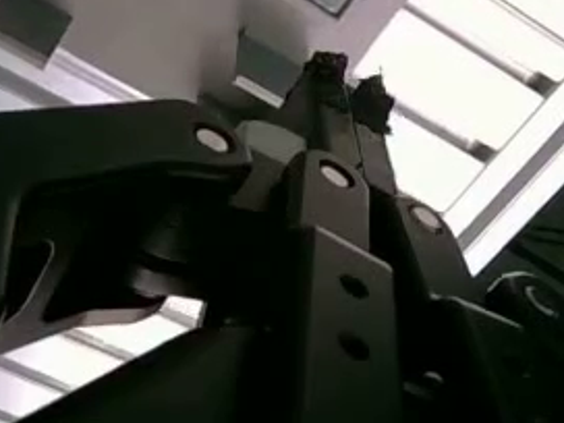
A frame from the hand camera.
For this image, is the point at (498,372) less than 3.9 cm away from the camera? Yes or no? No
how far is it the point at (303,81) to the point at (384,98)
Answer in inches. Looks like 0.7 in.
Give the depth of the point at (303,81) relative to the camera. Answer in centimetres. That's 16.5 cm.
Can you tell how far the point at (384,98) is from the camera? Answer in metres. Depth: 0.160 m.
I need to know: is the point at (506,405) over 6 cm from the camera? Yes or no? Yes
